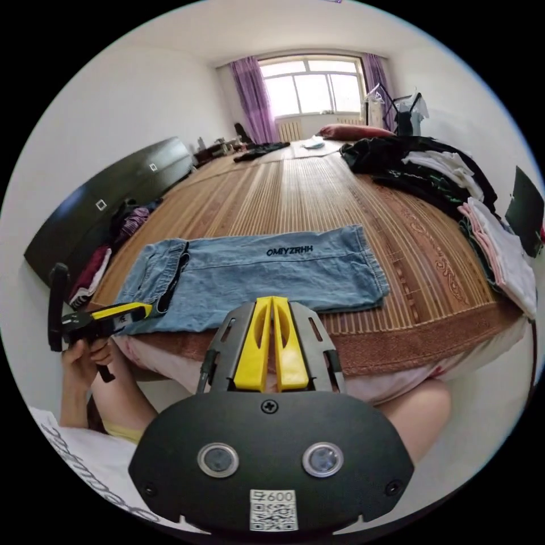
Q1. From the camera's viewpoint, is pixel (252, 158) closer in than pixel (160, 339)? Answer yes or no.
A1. No.

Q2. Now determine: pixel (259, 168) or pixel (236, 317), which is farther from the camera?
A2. pixel (259, 168)

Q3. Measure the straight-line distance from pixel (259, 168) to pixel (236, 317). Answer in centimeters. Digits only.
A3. 96.2

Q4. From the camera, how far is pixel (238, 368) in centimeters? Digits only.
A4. 6.3

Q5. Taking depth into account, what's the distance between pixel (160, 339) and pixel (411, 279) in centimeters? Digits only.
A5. 50.5

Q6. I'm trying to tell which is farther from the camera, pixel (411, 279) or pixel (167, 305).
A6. pixel (167, 305)

